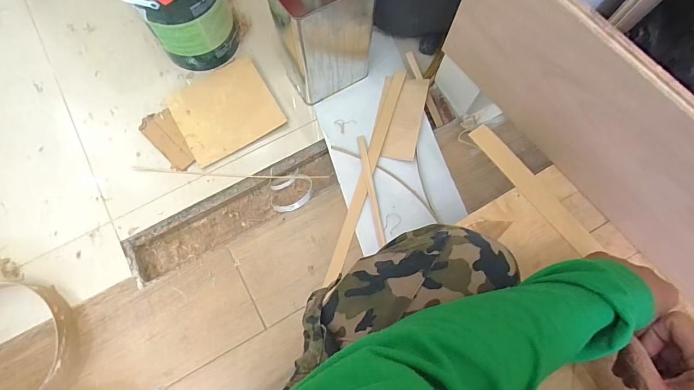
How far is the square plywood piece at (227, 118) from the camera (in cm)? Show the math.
Edges: (181, 134), (268, 87)
Actual size ≈ 20.6 cm
Size in the image = √((268 - 181)² + (134 - 87)²) = 99 px
Focal length ≈ 350 px
Depth = focal length × actual size / size in the image = 350 × 20.6 / 99 = 72.8 cm
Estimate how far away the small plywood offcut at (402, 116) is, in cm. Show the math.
Edges: (414, 79), (397, 160)
Actual size ≈ 17.2 cm
Size in the image = √((414 - 397)² + (160 - 79)²) = 83 px
Depth = focal length × actual size / size in the image = 350 × 17.2 / 83 = 72.5 cm
